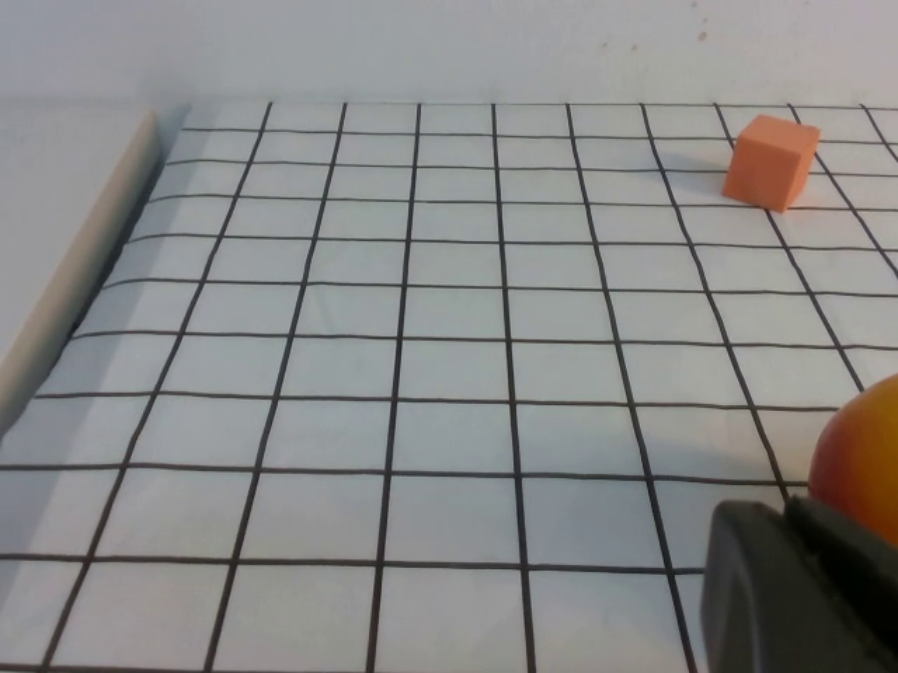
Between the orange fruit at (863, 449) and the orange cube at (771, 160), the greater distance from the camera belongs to the orange cube.
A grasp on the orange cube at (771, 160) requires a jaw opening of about 4.2 centimetres.
